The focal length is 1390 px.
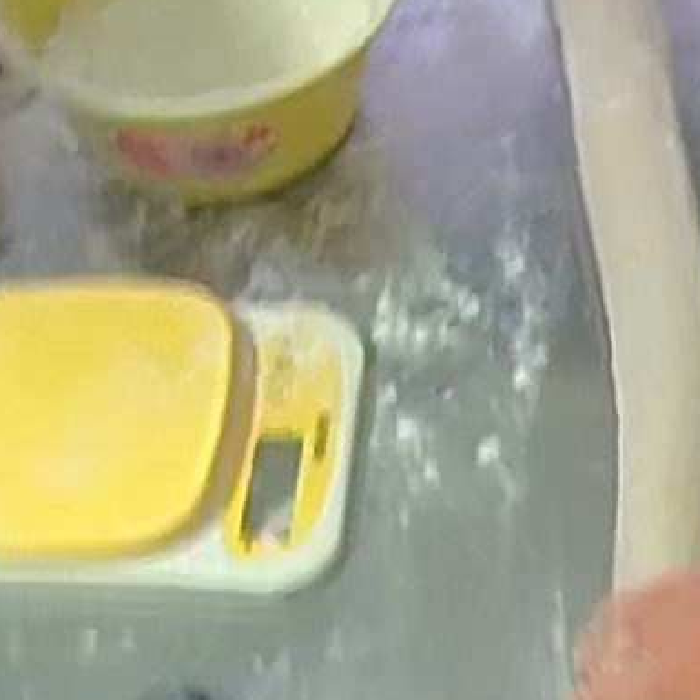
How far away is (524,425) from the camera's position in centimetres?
63.0

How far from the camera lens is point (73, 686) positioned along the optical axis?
22.45 inches

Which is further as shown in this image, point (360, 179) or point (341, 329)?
point (360, 179)

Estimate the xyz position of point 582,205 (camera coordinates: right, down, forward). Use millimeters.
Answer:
(114, -71, 674)

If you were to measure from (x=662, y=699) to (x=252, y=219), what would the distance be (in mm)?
350

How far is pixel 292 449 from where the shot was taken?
62.1 cm

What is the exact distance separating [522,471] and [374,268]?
5.39 inches

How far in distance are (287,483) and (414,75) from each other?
27.8cm

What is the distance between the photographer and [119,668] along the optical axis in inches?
22.55

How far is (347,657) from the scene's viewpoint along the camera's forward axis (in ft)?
1.85

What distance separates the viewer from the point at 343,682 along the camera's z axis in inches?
21.95

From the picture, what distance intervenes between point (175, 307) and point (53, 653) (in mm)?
162

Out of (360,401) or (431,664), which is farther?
(360,401)

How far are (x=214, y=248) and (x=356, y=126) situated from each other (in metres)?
0.10

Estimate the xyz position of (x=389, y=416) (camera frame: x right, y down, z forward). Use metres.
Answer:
(0.018, 0.030, 0.631)

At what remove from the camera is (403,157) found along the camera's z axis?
2.444 ft

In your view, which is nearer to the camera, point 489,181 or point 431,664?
point 431,664

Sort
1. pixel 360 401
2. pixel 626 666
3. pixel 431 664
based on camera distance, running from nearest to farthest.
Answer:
pixel 626 666, pixel 431 664, pixel 360 401

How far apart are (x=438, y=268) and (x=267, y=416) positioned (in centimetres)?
12.1

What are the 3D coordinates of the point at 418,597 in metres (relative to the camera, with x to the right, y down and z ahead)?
(0.029, 0.102, 0.578)

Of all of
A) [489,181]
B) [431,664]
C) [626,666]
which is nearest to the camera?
[626,666]

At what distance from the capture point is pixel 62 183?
0.76 metres

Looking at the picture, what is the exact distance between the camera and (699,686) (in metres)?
0.47
